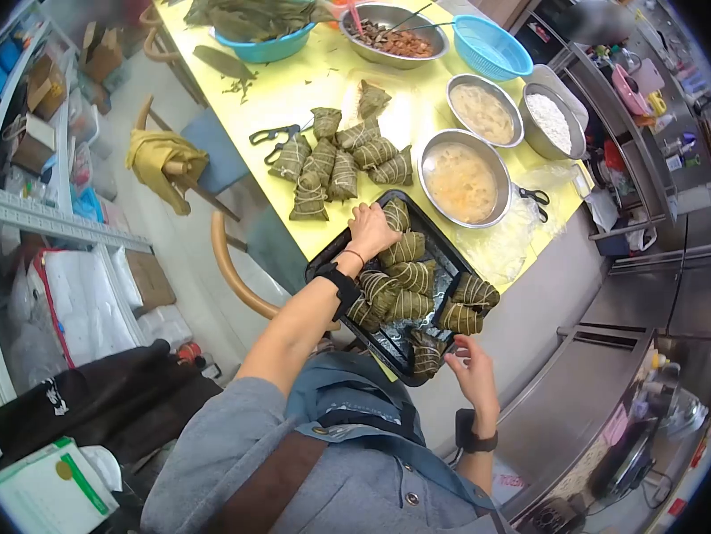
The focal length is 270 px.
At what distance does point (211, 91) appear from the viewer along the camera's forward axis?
1.866ft

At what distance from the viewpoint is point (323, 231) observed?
22.59 inches

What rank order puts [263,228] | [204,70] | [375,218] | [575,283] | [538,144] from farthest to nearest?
[575,283]
[263,228]
[538,144]
[204,70]
[375,218]

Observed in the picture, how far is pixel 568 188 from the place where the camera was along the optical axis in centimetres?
67.6

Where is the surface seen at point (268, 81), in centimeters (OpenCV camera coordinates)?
(-23.1, -50.5, 58.8)

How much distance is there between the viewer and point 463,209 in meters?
0.561

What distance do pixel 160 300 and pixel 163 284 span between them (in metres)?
0.107

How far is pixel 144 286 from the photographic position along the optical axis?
99.3 cm

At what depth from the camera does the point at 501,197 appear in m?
0.588

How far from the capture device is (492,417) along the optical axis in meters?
0.330

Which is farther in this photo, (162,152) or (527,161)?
(527,161)

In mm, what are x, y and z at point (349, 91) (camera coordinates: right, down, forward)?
(-11, -452, 599)

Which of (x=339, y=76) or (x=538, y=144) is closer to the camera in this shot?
(x=339, y=76)

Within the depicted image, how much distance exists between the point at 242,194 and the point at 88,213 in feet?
2.744

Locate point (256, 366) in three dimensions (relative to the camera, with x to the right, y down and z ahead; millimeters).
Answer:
(-104, 105, 261)

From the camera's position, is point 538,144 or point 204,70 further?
point 538,144

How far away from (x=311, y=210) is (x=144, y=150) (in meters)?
0.583

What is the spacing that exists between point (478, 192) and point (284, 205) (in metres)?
0.452

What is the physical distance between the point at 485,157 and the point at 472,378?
52.3 cm

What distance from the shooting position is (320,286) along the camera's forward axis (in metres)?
0.373

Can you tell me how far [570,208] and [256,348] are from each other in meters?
0.916

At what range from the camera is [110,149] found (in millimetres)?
1090

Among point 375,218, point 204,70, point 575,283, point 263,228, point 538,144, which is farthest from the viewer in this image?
point 575,283
